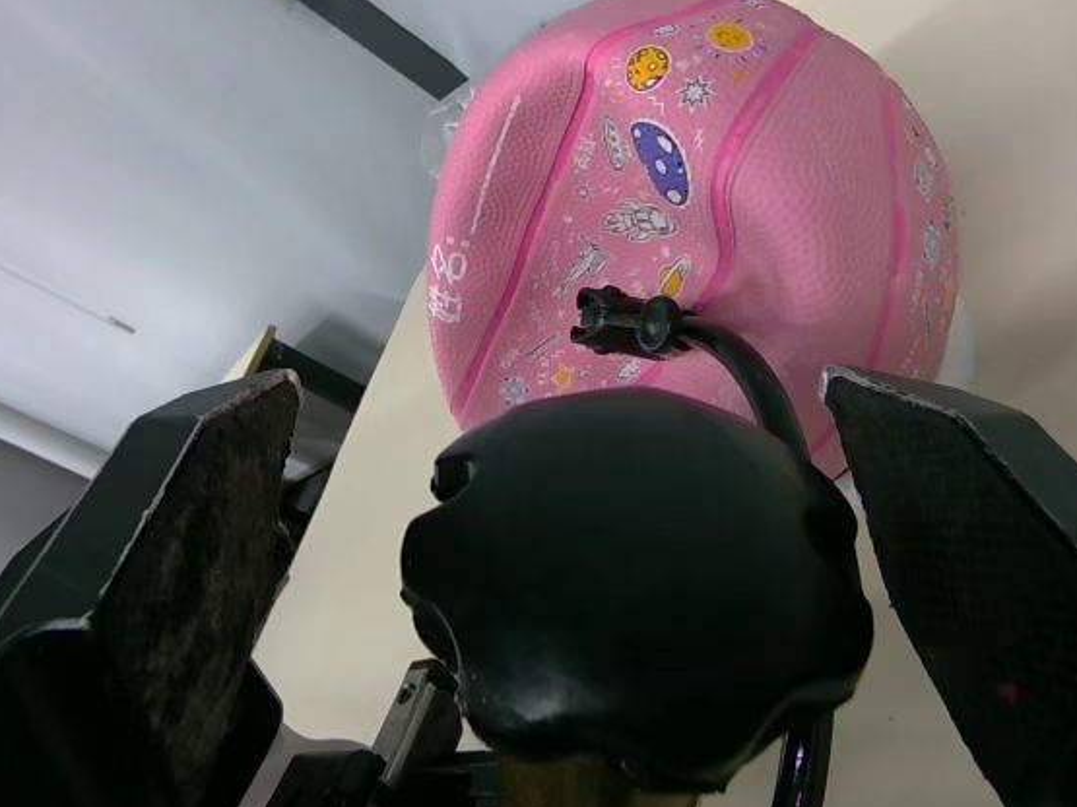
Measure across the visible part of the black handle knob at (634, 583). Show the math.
Physical size ≈ 4.3 cm
Opposite edges: (411, 529), (871, 642)
Size in the image = √((871 − 411)² + (642 − 529)²) = 474 px
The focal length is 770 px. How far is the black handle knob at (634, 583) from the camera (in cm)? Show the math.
Depth = focal length × physical size / size in the image = 770 × 4.3 / 474 = 7.0 cm
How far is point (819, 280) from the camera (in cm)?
17.7
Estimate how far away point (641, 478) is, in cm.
7.5
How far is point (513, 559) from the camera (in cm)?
6.9
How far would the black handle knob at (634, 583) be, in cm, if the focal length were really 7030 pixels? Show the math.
Depth = focal length × physical size / size in the image = 7030 × 4.3 / 474 = 63.8 cm
